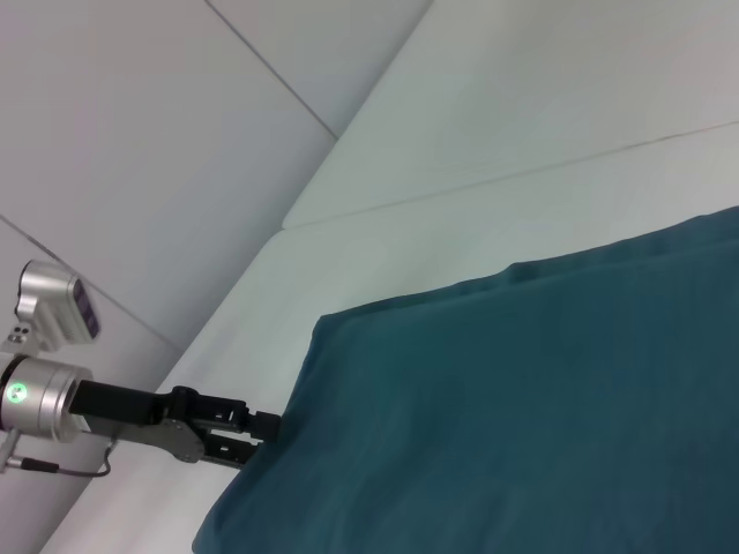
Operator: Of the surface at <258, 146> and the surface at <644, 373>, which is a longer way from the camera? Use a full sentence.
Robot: Ranking the surface at <258, 146> and the surface at <644, 373> by depth, the farther comes out as the surface at <258, 146>.
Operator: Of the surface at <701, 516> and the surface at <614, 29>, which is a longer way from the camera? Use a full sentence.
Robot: Ranking the surface at <701, 516> and the surface at <614, 29> by depth, the farther comes out as the surface at <614, 29>.
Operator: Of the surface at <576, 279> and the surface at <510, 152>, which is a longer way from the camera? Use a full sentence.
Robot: Ranking the surface at <576, 279> and the surface at <510, 152> by depth, the farther comes out as the surface at <510, 152>.
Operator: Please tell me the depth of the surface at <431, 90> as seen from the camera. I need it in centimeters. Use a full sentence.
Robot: The distance from the camera to the surface at <431, 90> is 90.8 cm.
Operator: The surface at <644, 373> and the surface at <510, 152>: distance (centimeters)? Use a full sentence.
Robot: A straight line from the surface at <644, 373> to the surface at <510, 152> would be 33.7 cm long.
